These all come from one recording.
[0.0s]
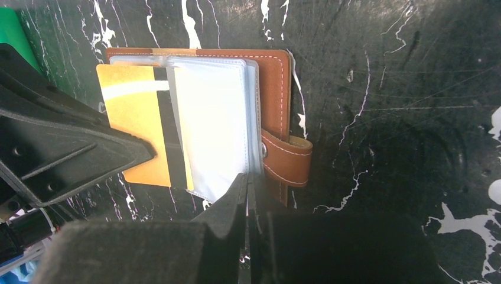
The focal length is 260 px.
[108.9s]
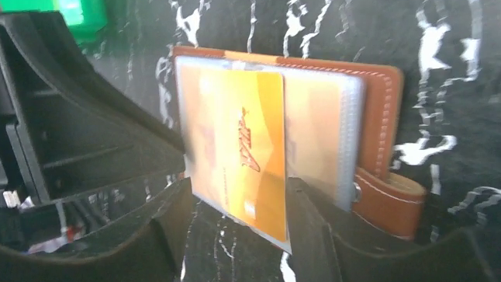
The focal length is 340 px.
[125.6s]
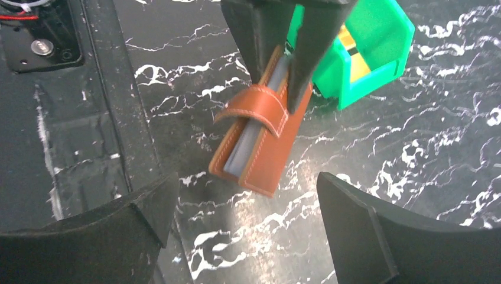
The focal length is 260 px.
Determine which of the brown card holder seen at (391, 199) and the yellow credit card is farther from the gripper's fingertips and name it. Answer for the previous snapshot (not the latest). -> the brown card holder
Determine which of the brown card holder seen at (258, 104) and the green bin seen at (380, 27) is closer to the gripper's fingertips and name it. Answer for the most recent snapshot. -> the brown card holder
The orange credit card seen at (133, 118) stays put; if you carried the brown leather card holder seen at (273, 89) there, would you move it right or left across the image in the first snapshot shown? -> left
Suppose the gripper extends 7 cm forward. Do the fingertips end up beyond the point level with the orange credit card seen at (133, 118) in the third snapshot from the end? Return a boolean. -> true
